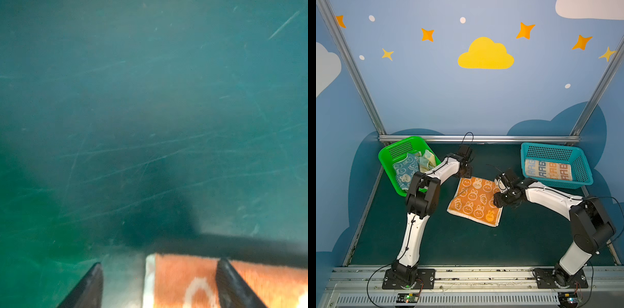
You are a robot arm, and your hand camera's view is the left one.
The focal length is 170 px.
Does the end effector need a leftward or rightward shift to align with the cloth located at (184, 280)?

right

